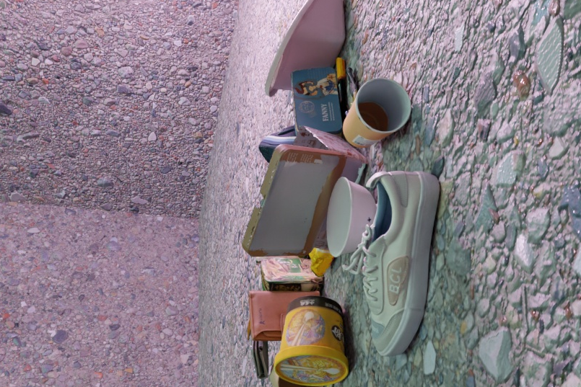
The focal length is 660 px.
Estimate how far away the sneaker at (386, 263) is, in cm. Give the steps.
Edge pixels: (404, 171), (380, 355)
Real span across the view ≈ 23.2 cm
Apparent span = √((404 − 380)² + (355 − 171)²) = 186 px
Depth = focal length × real span ÷ apparent span = 660 × 23.2 ÷ 186 = 82.3 cm
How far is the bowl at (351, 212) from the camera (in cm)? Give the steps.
Edge pixels: (365, 187), (331, 255)
Real span across the view ≈ 11.2 cm
Apparent span = √((365 − 331)² + (255 − 187)²) = 76 px
Depth = focal length × real span ÷ apparent span = 660 × 11.2 ÷ 76 = 97.3 cm
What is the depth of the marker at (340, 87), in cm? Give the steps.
Edge pixels: (340, 57), (343, 116)
Real span across the view ≈ 10.8 cm
Apparent span = √((343 − 340)² + (116 − 57)²) = 59 px
Depth = focal length × real span ÷ apparent span = 660 × 10.8 ÷ 59 = 120.8 cm
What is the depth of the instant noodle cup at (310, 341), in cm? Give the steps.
Edge pixels: (310, 295), (310, 386)
Real span across the view ≈ 14.8 cm
Apparent span = 386 − 295 = 91 px
Depth = focal length × real span ÷ apparent span = 660 × 14.8 ÷ 91 = 107.3 cm
